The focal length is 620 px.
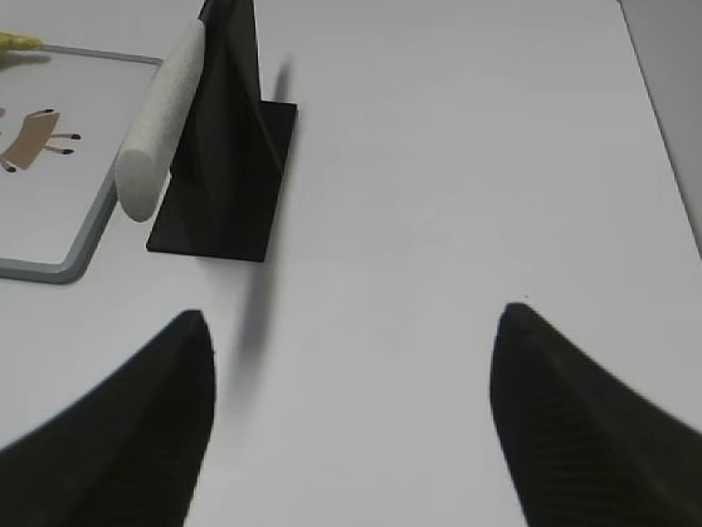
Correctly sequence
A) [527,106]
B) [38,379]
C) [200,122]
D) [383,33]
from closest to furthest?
[200,122] < [38,379] < [527,106] < [383,33]

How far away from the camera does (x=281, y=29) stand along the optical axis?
553 mm

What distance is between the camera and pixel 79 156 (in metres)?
0.445

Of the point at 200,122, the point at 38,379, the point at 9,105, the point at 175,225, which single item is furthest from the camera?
the point at 9,105

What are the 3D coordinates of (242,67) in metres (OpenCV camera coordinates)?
(-0.069, -0.124, 0.386)

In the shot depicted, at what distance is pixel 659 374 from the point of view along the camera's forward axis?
0.380m

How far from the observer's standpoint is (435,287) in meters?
0.406

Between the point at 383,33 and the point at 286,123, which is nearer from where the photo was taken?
the point at 286,123

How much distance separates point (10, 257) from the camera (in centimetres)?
39.5

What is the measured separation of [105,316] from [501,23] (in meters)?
0.438

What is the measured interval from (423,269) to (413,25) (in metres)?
0.275

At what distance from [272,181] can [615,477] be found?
394mm

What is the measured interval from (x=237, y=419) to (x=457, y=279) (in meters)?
0.165

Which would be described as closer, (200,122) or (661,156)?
(200,122)

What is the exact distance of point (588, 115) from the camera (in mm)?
510

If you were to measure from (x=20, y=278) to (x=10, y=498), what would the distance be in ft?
1.206

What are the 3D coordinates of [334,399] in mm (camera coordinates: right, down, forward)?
(-10, 78, 359)

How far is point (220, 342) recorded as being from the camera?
14.80 inches

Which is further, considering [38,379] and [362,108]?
[362,108]

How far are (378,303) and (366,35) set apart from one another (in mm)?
283

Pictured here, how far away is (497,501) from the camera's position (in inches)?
13.11

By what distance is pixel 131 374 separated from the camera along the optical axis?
0.307 feet

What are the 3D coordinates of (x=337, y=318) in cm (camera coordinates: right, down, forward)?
(-0.8, 3.5, 38.9)
